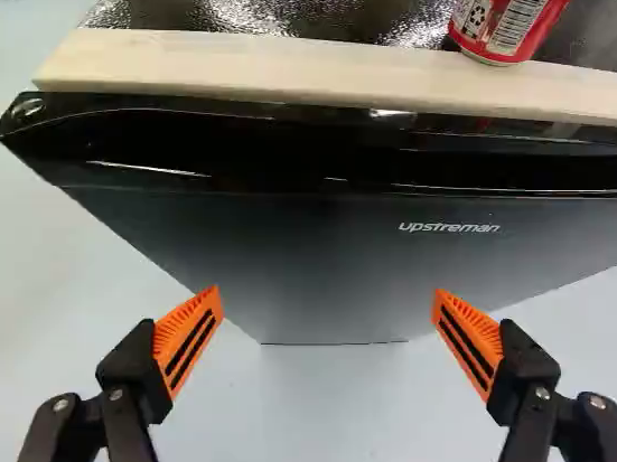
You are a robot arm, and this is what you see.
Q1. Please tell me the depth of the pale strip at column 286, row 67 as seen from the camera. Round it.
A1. roughly 0.15 meters

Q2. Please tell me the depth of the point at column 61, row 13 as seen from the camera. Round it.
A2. roughly 1.72 meters

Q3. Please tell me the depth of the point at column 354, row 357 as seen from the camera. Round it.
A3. roughly 0.80 meters

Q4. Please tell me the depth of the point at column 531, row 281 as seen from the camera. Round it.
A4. roughly 0.28 meters

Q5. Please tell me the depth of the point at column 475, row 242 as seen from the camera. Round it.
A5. roughly 0.20 meters

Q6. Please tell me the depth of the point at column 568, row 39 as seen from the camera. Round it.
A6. roughly 0.19 meters

